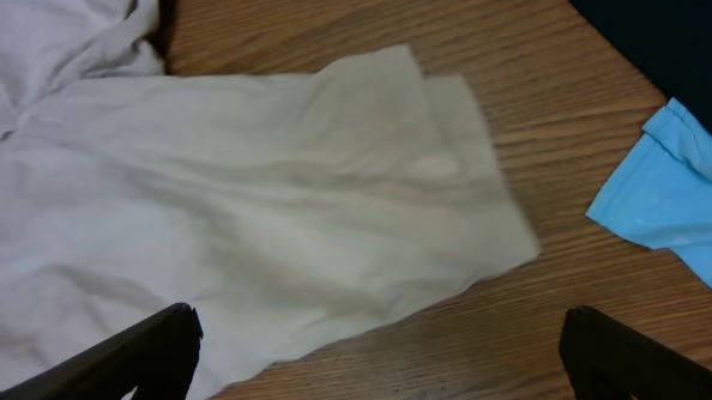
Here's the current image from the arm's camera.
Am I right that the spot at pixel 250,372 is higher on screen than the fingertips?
no
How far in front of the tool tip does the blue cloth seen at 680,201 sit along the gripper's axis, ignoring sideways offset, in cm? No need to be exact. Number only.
16
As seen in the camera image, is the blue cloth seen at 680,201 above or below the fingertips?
above
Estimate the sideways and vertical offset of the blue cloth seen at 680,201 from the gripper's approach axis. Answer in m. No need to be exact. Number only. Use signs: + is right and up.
0.20, -0.05
